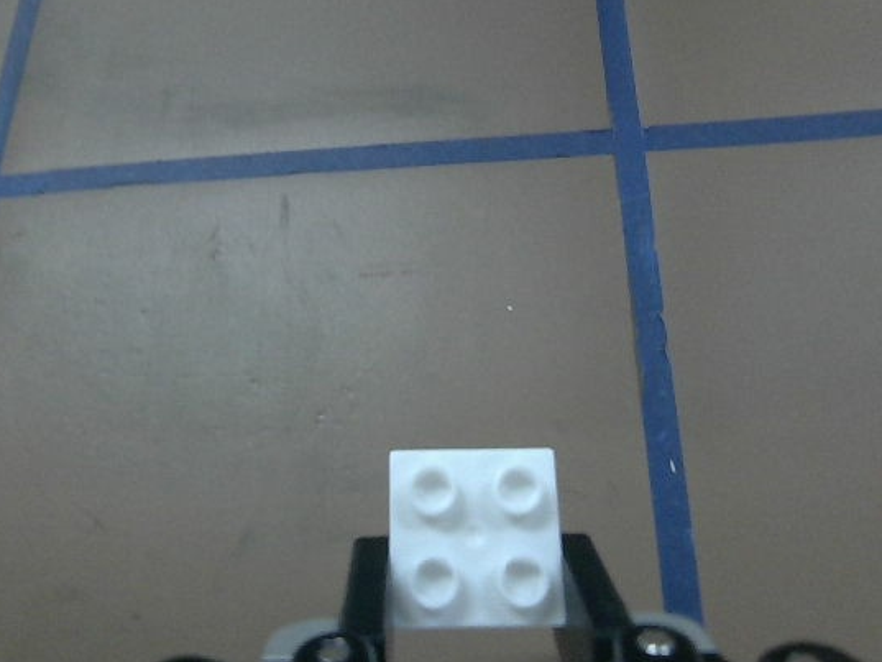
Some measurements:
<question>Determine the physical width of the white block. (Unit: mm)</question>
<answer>31 millimetres</answer>
